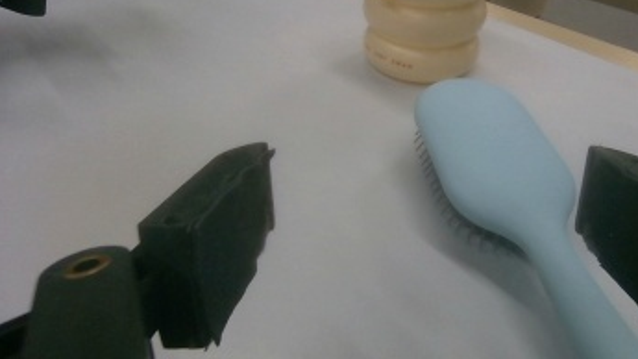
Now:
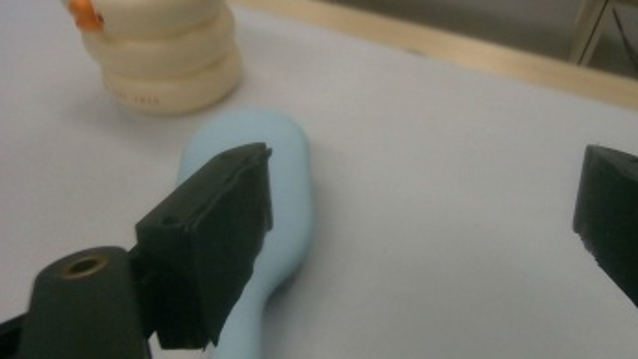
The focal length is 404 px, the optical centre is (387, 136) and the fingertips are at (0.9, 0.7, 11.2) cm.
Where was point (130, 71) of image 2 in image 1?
[394, 35]
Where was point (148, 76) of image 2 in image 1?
[408, 43]
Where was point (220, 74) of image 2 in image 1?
[461, 56]
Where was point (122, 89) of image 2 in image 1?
[382, 51]
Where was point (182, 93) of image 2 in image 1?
[428, 64]
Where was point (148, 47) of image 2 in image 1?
[420, 16]
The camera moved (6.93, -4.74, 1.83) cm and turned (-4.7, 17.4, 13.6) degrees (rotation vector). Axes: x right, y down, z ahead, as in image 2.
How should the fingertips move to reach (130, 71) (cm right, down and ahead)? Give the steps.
In image 1: (394, 35)
Lens distortion: small
Without the rotation = (394, 35) rotated by (4.7, -17.4, -13.6) degrees = (237, 9)
Parallax in x = 237 - 130 = 107 px
Pixels from centre = 237 - 387 = -150 px
Depth = (focal length · move right - pixels from centre · move ahead) / parallax = (404 · 6.93 - (-150) · 1.83) / 107 = (2799.72 - (-274.5)) / 107 = 3074.22 / 107 = 28.7 cm
Right of the camera ≈ -18.5 cm
Down from the camera ≈ -4.7 cm
From the fingertips = (right, down, depth) - fingertips = (-18.5, -4.7, 28.7) - (0.9, 0.7, 11.2) = (-19.4, -5.4, 17.5) cm
Between the fingers? no
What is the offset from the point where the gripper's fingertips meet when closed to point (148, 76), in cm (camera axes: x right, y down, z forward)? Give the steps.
In image 1: (408, 43)
Lens distortion: small
Without the rotation = (408, 43) rotated by (4.7, -17.4, -13.6) degrees = (255, 16)
Parallax in x = 255 - 148 = 107 px
Pixels from centre = 255 - 387 = -132 px
Depth = (focal length · move right - pixels from centre · move ahead) / parallax = (404 · 6.93 - (-132) · 1.83) / 107 = (2799.72 - (-241.56)) / 107 = 3041.28 / 107 = 28.4 cm
Right of the camera ≈ -17.0 cm
Down from the camera ≈ -4.3 cm
From the fingertips = (right, down, depth) - fingertips = (-17.0, -4.3, 28.4) - (0.9, 0.7, 11.2) = (-17.9, -5.0, 17.2) cm
Between the fingers? no
